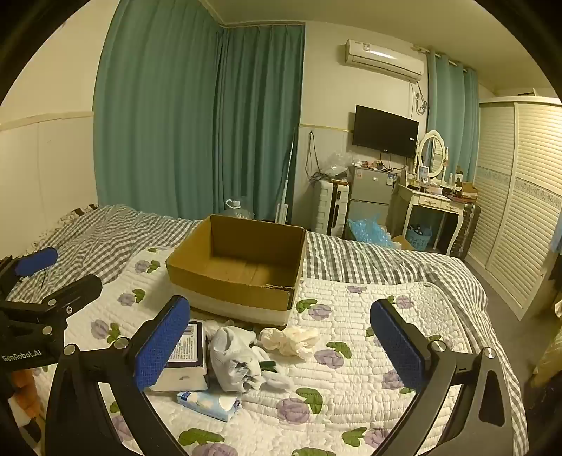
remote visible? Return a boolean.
false
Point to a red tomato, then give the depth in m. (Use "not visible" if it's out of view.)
not visible
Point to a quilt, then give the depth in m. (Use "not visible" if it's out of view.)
(354, 315), 0.39 meters
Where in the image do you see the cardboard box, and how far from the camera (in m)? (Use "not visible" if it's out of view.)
(242, 266), 0.48 meters
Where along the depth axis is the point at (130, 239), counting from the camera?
0.53 meters
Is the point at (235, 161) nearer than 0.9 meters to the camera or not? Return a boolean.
false
